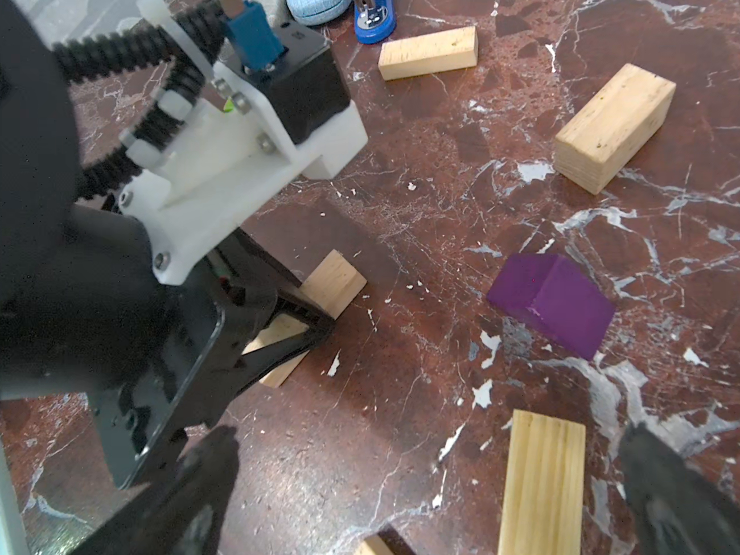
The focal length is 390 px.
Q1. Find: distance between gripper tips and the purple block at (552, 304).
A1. 10.0 cm.

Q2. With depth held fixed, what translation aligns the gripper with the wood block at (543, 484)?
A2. Right 4.9 cm, down 7.0 cm.

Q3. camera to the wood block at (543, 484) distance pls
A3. 15.5 cm.

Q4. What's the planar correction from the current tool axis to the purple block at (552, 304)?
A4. Right 6.0 cm, down 2.1 cm.

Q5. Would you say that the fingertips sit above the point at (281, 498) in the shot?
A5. Yes.

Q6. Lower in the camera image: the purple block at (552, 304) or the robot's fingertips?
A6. The robot's fingertips.

